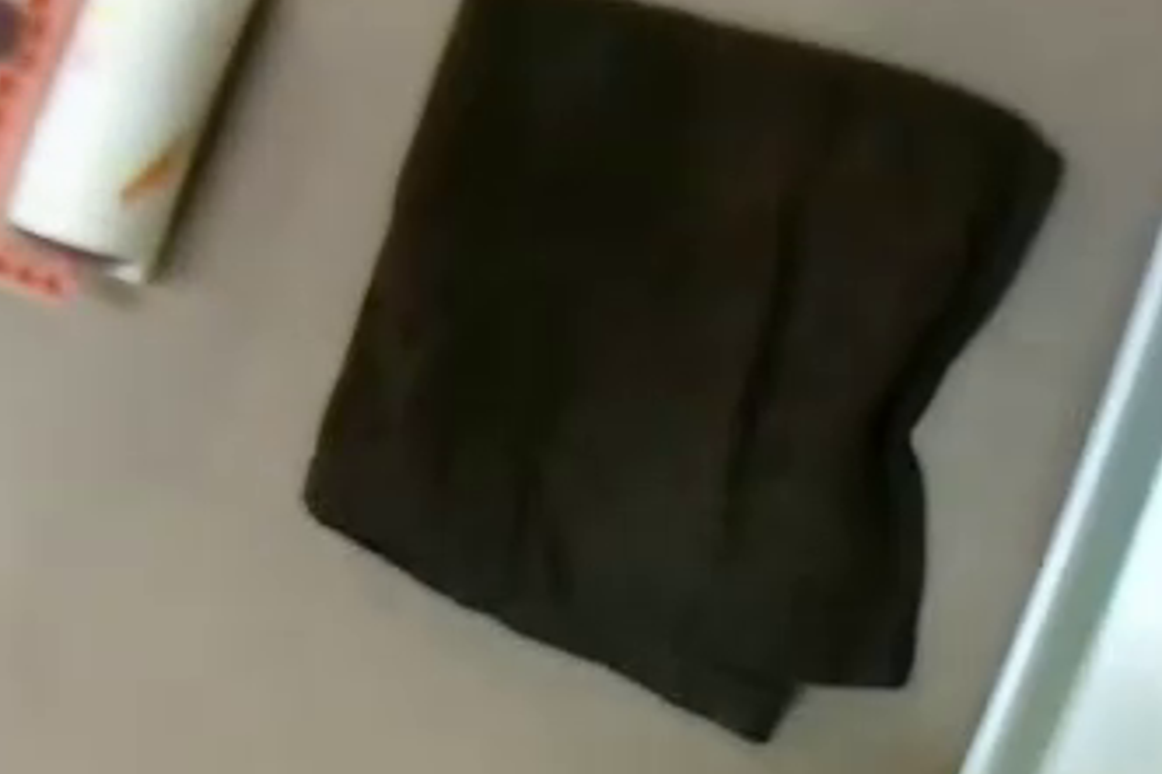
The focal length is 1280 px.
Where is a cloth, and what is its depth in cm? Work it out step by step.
Position in the image: (677, 365)
Edges: (582, 656), (772, 36)
Apparent size = √((772 - 582)² + (656 - 36)²) = 648 px
Real size ≈ 16.5 cm
Depth = focal length · real size / apparent size = 1280 · 16.5 / 648 = 32.6 cm
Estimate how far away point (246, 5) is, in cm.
36.0
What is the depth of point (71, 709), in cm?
37.8
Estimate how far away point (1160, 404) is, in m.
0.284
